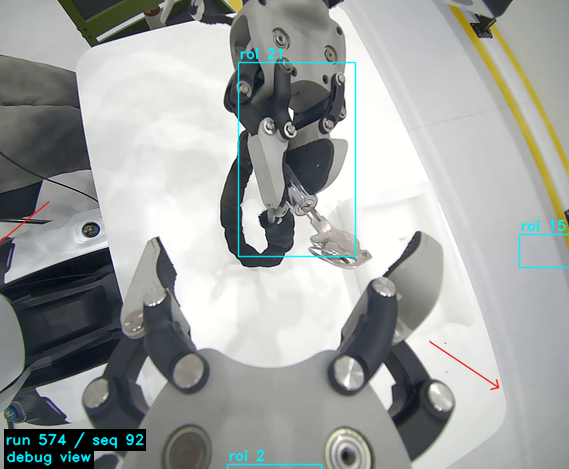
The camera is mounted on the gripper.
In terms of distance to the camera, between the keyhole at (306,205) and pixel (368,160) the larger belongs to pixel (368,160).
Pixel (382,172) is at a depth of 406 mm.
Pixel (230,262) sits 359 mm from the camera.
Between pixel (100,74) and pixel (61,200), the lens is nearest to pixel (100,74).
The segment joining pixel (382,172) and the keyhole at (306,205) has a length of 343 mm.
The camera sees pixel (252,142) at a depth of 128 mm.
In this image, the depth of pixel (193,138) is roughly 385 mm.
